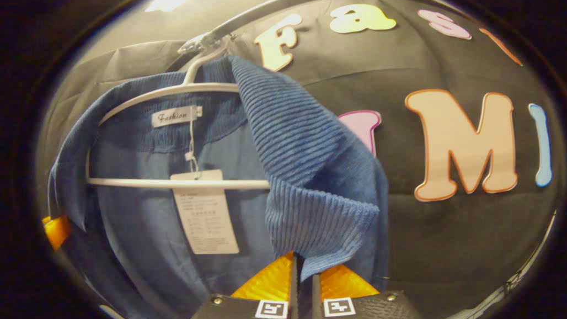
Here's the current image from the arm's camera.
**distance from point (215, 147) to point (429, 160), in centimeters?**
42.7

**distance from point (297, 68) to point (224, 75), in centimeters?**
48.3

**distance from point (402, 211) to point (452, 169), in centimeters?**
18.3

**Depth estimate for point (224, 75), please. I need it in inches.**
5.4

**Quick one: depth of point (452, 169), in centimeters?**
27.5

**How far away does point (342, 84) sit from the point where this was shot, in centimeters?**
43.5

